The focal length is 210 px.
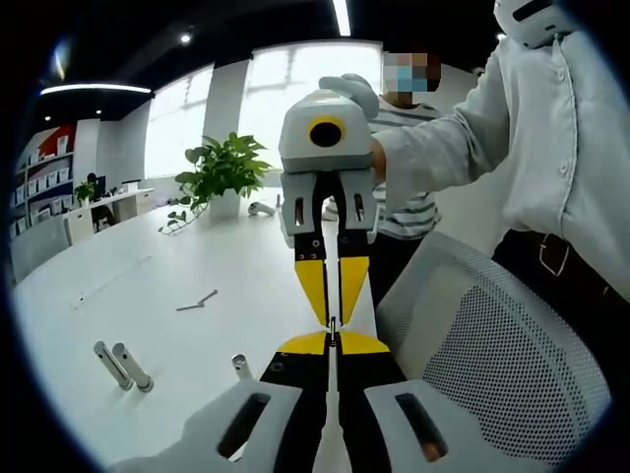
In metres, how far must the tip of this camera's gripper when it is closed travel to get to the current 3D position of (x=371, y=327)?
0.20

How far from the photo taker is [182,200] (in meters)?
0.63

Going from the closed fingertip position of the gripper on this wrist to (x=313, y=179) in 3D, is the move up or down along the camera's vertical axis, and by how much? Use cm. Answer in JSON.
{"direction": "up", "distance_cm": 11.0}

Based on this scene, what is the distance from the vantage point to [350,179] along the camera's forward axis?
0.572 ft

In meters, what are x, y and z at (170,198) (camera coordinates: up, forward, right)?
(0.700, 2.711, -2.696)

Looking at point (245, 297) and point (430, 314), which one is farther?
point (245, 297)

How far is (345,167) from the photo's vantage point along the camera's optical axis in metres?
0.17

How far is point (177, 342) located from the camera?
20.3cm

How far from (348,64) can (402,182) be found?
265.5 cm

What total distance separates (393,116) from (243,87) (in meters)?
2.61

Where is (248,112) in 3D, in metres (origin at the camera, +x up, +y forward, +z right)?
(1.673, 2.216, -1.073)

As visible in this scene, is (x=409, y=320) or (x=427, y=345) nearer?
(x=427, y=345)

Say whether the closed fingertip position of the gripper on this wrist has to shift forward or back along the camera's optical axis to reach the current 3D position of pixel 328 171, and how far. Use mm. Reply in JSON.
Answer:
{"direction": "forward", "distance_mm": 61}

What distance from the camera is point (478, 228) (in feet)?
5.98

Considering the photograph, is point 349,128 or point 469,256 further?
point 469,256

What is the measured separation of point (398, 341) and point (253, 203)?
2.698 ft

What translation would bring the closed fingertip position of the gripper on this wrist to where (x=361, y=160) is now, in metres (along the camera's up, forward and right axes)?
(0.125, 0.048, 0.023)

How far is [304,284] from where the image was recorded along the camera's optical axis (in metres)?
0.14

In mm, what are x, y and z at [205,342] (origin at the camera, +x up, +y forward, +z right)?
(-139, 219, -169)

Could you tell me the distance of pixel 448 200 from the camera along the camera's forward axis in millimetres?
1800

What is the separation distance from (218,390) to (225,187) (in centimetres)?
72.4

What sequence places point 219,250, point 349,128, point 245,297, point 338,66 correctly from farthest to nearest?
point 338,66
point 219,250
point 245,297
point 349,128

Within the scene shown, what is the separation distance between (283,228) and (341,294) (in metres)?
0.07

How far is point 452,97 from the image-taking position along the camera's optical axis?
5.296ft

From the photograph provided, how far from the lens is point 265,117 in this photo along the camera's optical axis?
7.280 feet

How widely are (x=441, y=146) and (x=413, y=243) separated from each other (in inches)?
18.49

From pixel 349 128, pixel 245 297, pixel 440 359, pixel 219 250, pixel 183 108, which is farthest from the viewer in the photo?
pixel 183 108
